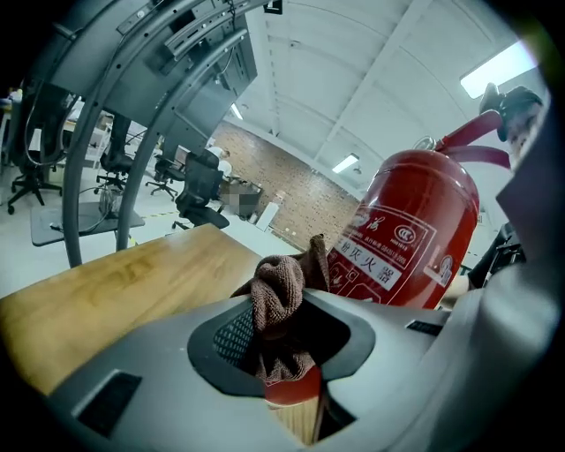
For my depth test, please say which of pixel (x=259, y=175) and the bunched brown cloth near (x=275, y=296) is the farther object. pixel (x=259, y=175)
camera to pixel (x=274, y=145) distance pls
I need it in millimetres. approximately 3819 millimetres
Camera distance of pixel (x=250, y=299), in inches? approximately 3.3 inches
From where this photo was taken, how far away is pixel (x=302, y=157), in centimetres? approximately 384.0 centimetres
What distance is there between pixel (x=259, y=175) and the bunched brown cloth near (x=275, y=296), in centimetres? approximately 413.8 centimetres
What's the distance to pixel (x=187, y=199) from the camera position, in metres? approximately 1.113 metres
